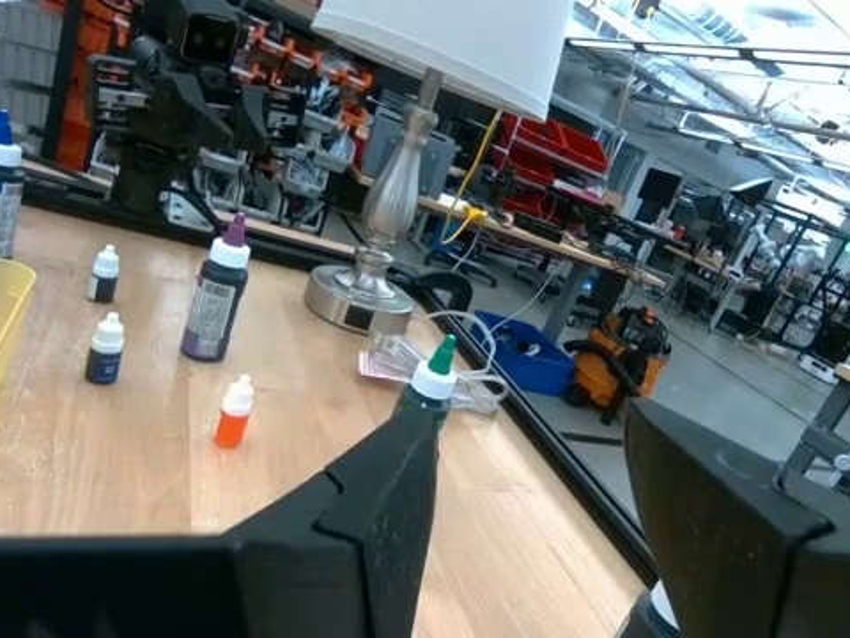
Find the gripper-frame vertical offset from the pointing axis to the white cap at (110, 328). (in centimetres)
down by 7.8 centimetres
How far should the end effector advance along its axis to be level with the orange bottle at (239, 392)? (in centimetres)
roughly 22.6 centimetres
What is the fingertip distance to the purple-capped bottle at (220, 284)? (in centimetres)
roughly 38.4 centimetres
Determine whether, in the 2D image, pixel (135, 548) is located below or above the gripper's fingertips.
below
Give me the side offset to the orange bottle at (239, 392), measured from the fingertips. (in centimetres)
left by 16.2 centimetres
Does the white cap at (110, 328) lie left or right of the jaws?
left
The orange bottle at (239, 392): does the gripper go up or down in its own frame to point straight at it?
down
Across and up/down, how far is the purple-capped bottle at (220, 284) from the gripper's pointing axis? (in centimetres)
left by 20.6 centimetres; down by 7.0 centimetres
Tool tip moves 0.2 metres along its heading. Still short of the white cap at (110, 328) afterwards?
yes
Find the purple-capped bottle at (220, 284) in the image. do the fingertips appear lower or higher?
lower
